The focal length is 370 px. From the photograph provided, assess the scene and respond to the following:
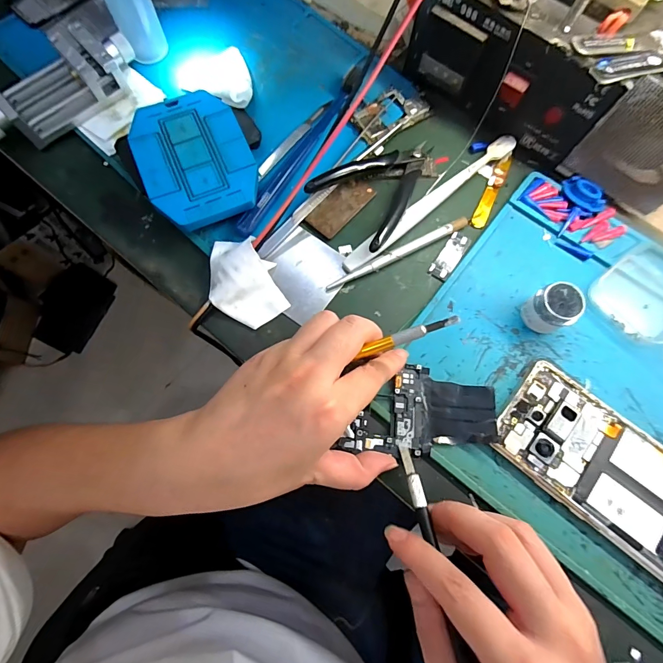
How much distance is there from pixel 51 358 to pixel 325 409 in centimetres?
109.6

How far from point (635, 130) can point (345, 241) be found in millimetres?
219

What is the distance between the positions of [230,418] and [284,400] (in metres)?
0.032

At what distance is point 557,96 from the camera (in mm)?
273

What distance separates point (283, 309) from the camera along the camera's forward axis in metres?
0.282

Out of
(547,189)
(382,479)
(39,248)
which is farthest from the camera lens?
(39,248)

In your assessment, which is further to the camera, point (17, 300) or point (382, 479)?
point (17, 300)

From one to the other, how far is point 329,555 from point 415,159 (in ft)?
1.437

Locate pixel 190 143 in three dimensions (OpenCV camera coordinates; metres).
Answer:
(-0.114, -0.152, 0.292)

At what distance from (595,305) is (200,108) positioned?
1.156 ft

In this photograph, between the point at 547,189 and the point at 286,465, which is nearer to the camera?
the point at 286,465

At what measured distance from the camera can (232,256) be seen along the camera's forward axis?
0.272 meters

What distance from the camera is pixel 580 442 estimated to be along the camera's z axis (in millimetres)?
253

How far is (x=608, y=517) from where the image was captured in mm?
239

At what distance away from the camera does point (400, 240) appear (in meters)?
0.294

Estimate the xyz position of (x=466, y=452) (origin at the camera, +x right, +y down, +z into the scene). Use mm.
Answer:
(93, 83, 255)

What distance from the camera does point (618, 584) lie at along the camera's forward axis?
0.235m

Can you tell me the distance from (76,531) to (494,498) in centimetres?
100.2

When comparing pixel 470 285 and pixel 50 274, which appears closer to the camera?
pixel 470 285

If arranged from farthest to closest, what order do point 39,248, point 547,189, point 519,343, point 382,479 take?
point 39,248 → point 547,189 → point 519,343 → point 382,479

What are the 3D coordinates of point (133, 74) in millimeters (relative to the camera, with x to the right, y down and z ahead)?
(-179, -233, 326)

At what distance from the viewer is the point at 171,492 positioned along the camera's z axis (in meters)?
0.198

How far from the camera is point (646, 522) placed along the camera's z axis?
0.782 ft
